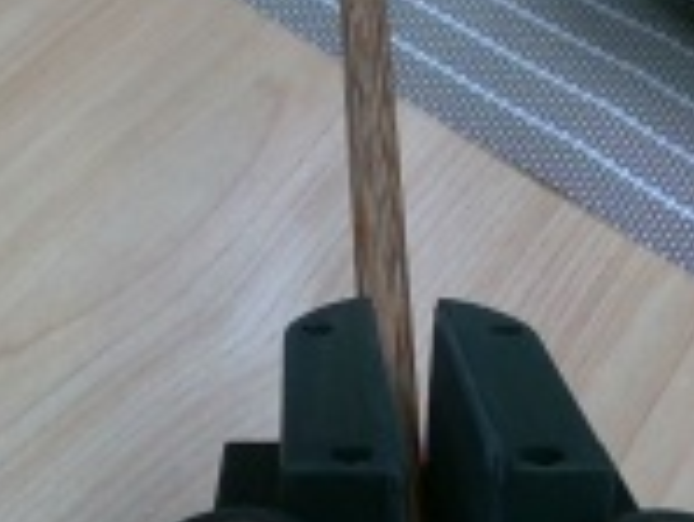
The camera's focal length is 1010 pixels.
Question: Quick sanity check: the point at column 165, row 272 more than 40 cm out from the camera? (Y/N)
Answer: N.

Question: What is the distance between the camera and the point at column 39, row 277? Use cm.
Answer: 20.2 cm.

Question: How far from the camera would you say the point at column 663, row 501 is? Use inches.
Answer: 7.1 in.

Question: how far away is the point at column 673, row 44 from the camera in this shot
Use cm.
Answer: 23.7 cm.

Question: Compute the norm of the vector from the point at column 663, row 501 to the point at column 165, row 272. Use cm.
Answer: 10.4 cm.

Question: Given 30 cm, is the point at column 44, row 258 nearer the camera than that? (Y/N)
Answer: Y.

